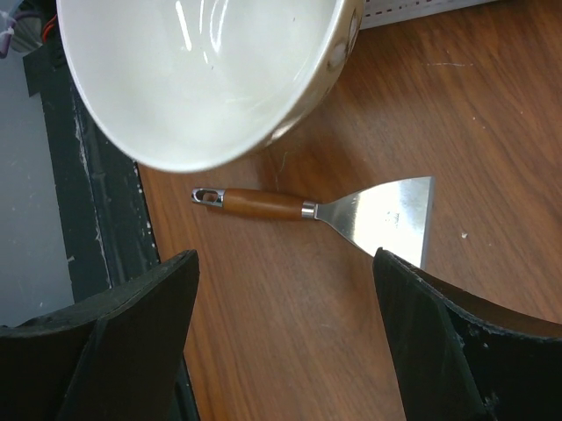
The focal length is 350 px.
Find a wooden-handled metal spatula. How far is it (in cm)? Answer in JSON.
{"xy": [387, 215], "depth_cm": 30.8}
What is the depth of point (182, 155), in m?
0.19
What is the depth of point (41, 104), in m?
0.45
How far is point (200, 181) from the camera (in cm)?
36.9
